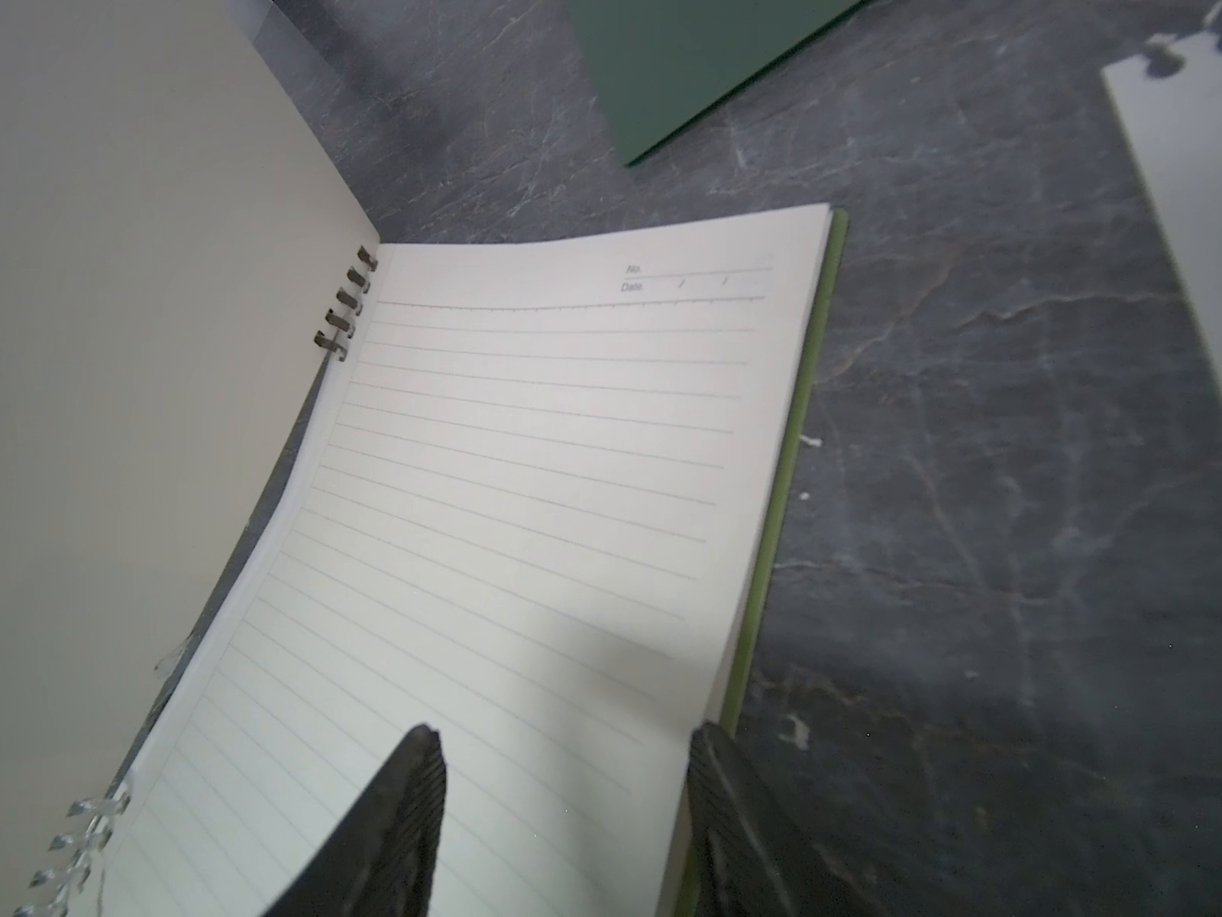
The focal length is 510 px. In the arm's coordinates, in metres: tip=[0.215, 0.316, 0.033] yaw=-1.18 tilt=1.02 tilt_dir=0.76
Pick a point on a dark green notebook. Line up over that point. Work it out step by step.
Dark green notebook: at (668, 55)
Spot straight below the gripper: (619, 747)
Error right in the image: about 0.031 m
Error up in the image: about 0.198 m
Image right, in the arm's axes = (cos(yaw), sin(yaw)) = (cos(-1.18), sin(-1.18)) = (0.381, -0.925)
Image up, in the arm's axes = (-sin(yaw), cos(yaw)) = (0.925, 0.381)
Move = error right * image right + error up * image up = 0.031 * (0.381, -0.925) + 0.198 * (0.925, 0.381) = (0.195, 0.047) m
Goal = tip + move = (0.215, 0.316) + (0.195, 0.047) = (0.410, 0.363) m
Length of the move = sqrt(0.195^2 + 0.047^2) = 0.201 m
Lined up to begin with (within 0.02 m)? 0.201 >= 0.02, so no
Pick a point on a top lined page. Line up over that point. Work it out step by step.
Top lined page: at (496, 578)
Spot straight below the gripper: (619, 747)
Error right in the image: about -0.034 m
Error up in the image: about 0.038 m
Image right, in the arm's axes = (cos(yaw), sin(yaw)) = (cos(-1.18), sin(-1.18)) = (0.381, -0.925)
Image up, in the arm's axes = (-sin(yaw), cos(yaw)) = (0.925, 0.381)
Move = error right * image right + error up * image up = -0.034 * (0.381, -0.925) + 0.038 * (0.925, 0.381) = (0.022, 0.046) m
Goal = tip + move = (0.215, 0.316) + (0.022, 0.046) = (0.237, 0.362) m
Length of the move = sqrt(0.022^2 + 0.046^2) = 0.051 m
Lined up to begin with (within 0.02 m)? 0.051 >= 0.02, so no
